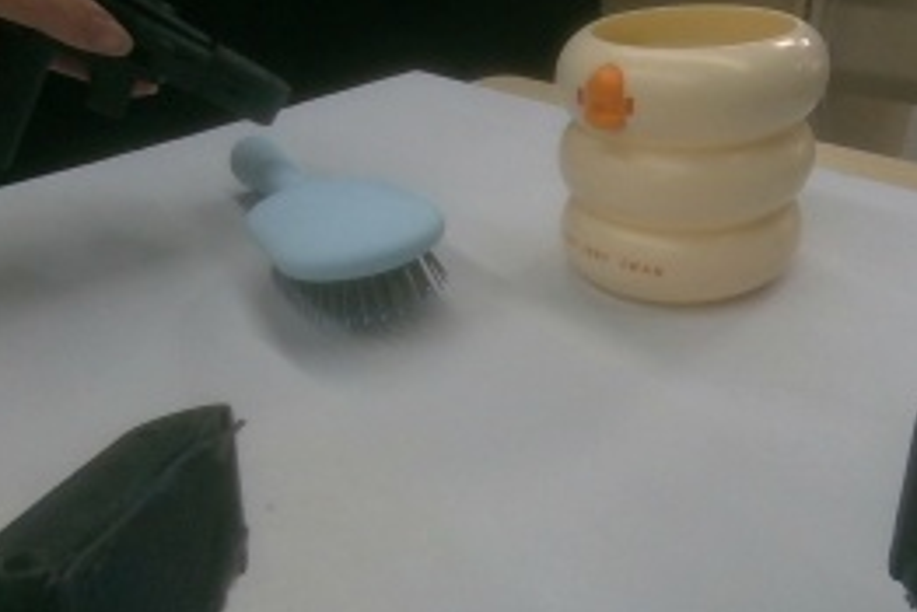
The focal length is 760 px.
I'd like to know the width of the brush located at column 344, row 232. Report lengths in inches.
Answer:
about 2.4 inches
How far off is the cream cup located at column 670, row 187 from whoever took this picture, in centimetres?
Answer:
about 28.5 centimetres
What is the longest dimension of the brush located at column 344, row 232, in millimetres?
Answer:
about 90 millimetres
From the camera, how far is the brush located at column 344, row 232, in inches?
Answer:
about 12.0 inches
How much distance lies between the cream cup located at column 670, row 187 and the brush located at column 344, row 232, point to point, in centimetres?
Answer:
about 12.8 centimetres
